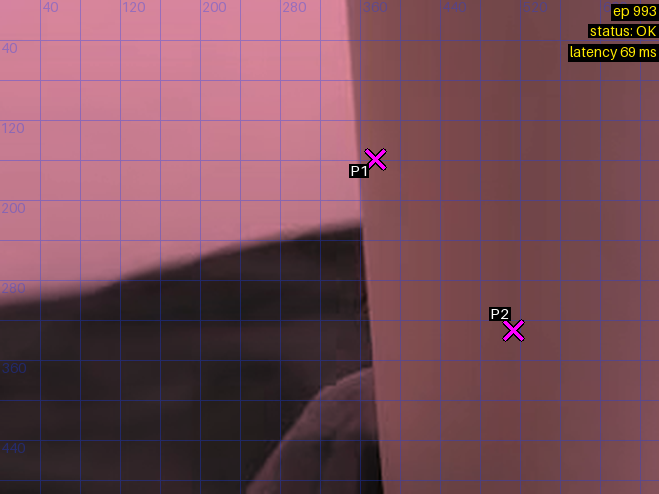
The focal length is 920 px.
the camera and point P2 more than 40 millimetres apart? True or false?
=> true
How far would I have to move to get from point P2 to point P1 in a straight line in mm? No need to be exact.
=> 14 millimetres
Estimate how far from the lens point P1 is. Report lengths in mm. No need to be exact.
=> 59 millimetres
